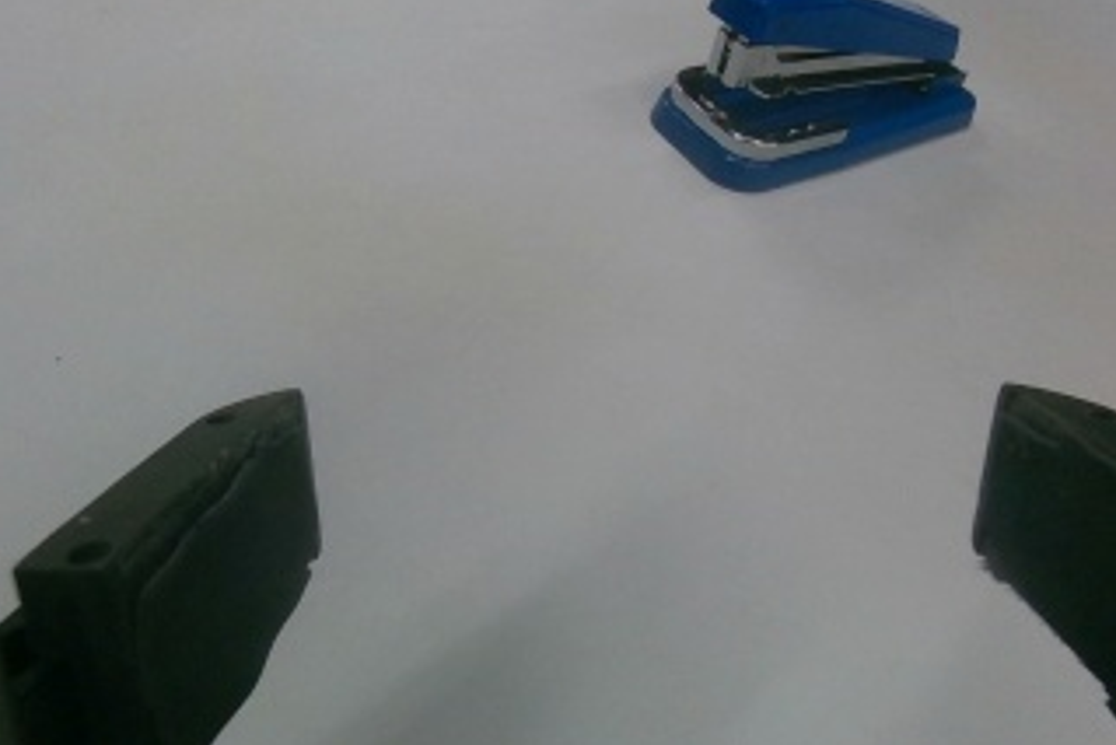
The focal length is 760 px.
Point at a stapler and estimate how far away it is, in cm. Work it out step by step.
Position in the image: (823, 85)
Edge pixels: (657, 108), (945, 23)
Span in pixels = √((945 - 657)² + (108 - 23)²) = 300 px
Actual span ≈ 11.1 cm
Distance = focal length · actual span / span in pixels = 760 · 11.1 / 300 = 28.1 cm
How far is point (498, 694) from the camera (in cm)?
14.1
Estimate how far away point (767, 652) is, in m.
0.153
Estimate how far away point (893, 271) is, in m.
0.242
